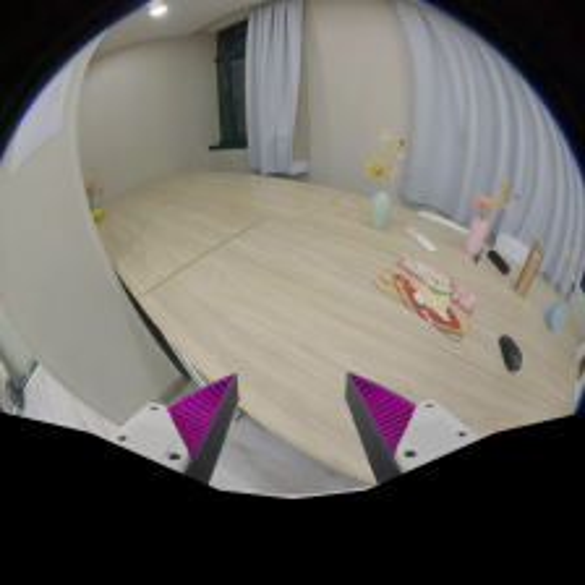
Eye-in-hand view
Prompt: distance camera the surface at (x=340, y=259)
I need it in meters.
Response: Looks like 0.597 meters.

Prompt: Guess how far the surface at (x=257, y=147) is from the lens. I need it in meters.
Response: Estimated at 1.416 meters.

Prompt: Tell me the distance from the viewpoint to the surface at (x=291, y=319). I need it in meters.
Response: Looks like 0.447 meters.

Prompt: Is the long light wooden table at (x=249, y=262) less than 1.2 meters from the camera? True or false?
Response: True.

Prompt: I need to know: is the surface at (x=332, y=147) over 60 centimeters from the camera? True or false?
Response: True.

